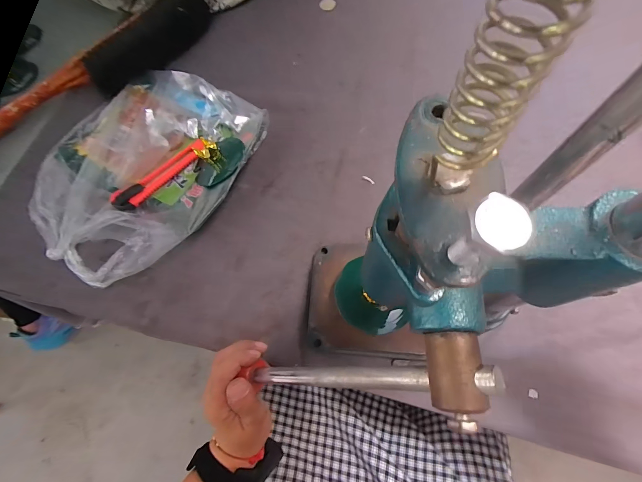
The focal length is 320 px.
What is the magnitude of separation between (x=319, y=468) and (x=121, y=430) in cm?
101.3

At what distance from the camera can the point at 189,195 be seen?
388 mm

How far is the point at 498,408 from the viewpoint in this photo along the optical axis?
312 mm

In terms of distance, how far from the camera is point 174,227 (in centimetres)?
35.2

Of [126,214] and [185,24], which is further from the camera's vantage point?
[185,24]

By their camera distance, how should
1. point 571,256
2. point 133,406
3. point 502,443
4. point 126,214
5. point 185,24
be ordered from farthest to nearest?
point 133,406
point 185,24
point 502,443
point 126,214
point 571,256

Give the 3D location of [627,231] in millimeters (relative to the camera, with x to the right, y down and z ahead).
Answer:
(141, -5, 146)

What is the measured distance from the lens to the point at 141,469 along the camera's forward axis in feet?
3.24

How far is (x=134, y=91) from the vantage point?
442mm

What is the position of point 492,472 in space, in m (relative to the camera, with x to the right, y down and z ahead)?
(0.224, 0.302, 0.413)

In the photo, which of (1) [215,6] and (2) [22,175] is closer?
(2) [22,175]

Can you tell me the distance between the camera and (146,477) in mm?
1015

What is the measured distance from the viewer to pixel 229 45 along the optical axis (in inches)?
21.32

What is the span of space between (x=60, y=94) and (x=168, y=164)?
0.26m

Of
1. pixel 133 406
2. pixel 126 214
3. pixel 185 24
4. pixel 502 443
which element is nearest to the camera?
pixel 126 214

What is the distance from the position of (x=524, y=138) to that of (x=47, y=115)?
66.8 cm

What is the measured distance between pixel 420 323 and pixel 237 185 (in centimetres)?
30.4

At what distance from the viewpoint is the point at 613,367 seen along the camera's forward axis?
0.31 metres

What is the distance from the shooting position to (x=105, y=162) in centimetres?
39.6

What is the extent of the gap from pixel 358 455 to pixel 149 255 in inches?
14.64

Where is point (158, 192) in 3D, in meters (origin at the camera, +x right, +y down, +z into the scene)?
(-0.203, -0.061, 0.395)

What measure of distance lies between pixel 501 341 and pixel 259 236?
0.957ft

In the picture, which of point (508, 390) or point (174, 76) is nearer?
point (508, 390)
